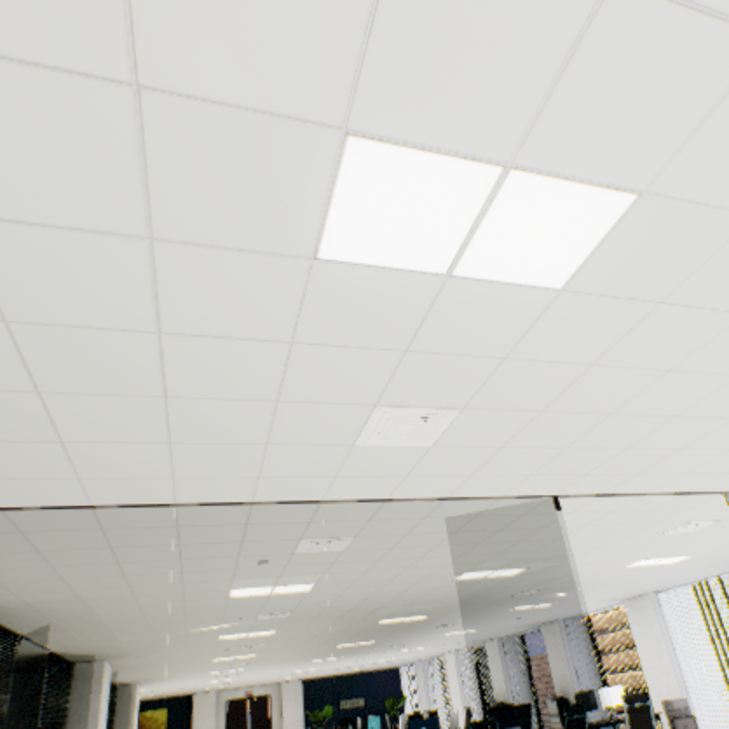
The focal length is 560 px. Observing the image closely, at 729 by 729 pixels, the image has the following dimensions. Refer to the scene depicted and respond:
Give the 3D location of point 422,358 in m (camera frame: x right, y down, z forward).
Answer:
(0.27, -0.02, 2.55)

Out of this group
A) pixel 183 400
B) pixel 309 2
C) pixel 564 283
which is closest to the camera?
pixel 309 2

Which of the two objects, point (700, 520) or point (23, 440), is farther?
point (700, 520)

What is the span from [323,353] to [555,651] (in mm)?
16402

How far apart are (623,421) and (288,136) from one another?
2763mm

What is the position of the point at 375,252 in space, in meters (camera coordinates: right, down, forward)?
(0.05, -0.38, 1.95)

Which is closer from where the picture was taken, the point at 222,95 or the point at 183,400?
the point at 222,95

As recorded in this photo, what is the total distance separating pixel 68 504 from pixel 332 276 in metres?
2.67

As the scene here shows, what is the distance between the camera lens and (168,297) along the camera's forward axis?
6.78 feet

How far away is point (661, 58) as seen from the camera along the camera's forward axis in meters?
1.45

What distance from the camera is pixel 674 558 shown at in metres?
8.25

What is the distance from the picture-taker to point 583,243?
2.00m

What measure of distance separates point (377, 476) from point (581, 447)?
1423 millimetres

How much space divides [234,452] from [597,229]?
2237mm

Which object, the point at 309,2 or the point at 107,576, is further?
the point at 107,576

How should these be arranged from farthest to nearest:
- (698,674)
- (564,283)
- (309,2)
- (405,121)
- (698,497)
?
1. (698,674)
2. (698,497)
3. (564,283)
4. (405,121)
5. (309,2)

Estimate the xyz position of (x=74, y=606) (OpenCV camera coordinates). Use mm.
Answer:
(-3186, 2692, 6223)

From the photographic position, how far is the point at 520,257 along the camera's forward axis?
203cm

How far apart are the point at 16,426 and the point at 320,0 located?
2.36 m

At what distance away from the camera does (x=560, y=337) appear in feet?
8.23

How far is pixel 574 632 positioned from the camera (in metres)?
15.2

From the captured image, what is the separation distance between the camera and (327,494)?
3.98 meters

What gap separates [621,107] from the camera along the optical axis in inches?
61.2
